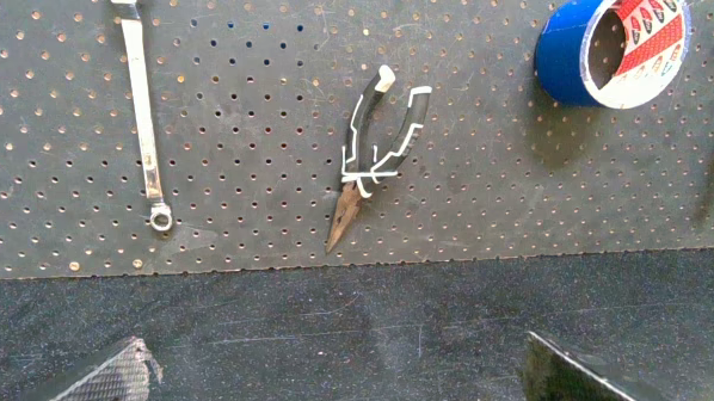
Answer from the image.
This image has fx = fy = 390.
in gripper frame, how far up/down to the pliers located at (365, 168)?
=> 3.9 centimeters down.
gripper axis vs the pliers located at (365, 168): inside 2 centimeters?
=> No.
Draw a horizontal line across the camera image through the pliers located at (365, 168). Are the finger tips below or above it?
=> Below.
